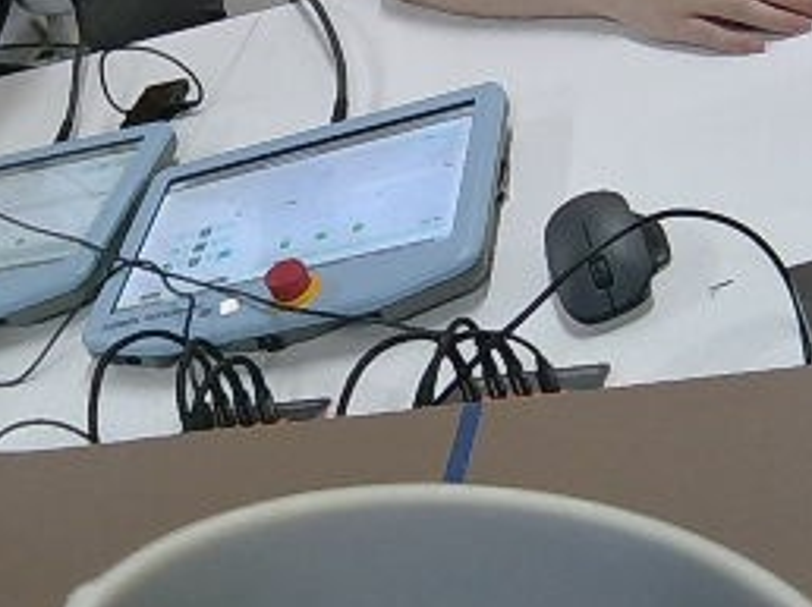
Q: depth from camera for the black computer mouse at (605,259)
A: 0.851 m
